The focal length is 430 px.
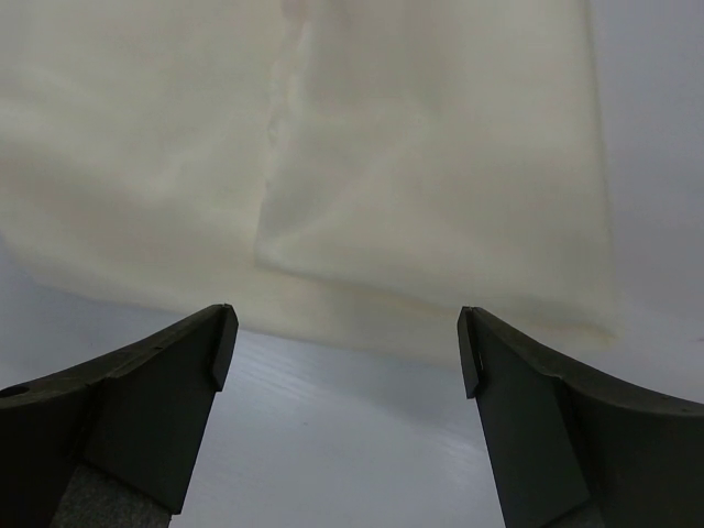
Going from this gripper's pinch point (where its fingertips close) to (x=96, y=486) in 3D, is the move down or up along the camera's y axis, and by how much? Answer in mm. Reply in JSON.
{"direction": "down", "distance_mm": 22}

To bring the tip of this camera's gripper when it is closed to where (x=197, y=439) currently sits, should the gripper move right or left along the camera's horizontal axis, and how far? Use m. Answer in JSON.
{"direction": "left", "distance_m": 0.042}

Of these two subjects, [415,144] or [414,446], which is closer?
[415,144]

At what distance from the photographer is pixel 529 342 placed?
0.108m

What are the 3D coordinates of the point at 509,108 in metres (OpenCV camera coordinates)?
(0.073, -0.075, 0.212)

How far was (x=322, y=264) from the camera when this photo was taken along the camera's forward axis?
23.0 centimetres

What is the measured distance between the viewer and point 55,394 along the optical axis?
7.4cm

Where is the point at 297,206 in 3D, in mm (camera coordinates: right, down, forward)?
(-34, -29, 227)

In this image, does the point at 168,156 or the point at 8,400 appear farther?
the point at 168,156

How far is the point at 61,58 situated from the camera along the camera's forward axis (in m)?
0.230

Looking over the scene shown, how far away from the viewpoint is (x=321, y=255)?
0.754 ft

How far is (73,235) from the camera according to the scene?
0.243m

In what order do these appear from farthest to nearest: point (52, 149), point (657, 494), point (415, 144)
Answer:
point (52, 149), point (415, 144), point (657, 494)

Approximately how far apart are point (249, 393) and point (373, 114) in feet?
0.548

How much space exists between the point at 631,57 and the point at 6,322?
0.370 m

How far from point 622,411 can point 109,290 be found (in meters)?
0.258

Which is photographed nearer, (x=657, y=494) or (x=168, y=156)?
(x=657, y=494)

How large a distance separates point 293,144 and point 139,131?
85 millimetres

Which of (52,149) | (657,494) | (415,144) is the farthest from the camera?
(52,149)

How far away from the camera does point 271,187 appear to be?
227mm

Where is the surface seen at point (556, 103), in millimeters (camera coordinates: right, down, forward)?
(95, -77, 210)

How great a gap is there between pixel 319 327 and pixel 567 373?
16.1 centimetres

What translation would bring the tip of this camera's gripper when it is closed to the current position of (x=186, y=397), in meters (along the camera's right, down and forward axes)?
(-0.041, 0.018, -0.033)

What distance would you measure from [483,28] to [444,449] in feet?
0.726

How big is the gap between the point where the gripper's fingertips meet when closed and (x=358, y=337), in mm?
85

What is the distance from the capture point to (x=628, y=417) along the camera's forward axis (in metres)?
0.059

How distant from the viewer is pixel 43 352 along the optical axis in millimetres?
254
